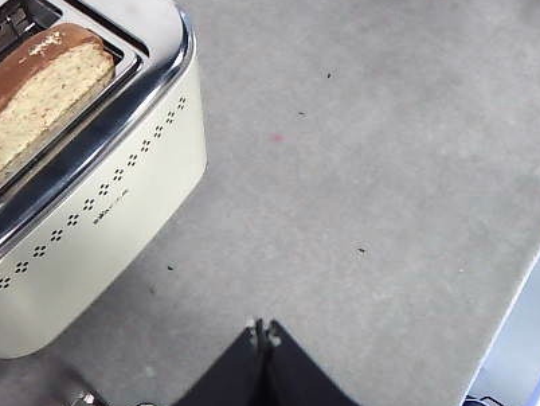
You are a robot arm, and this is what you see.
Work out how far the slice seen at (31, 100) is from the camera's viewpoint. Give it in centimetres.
Roughly 31.6 cm.

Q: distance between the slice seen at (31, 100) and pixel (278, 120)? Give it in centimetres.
It comes to 30.2 cm.

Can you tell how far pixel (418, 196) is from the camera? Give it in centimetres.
Roughly 55.5 cm.

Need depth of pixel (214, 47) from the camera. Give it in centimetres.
Around 62.4 cm.

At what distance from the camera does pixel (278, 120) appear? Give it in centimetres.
About 58.7 cm.

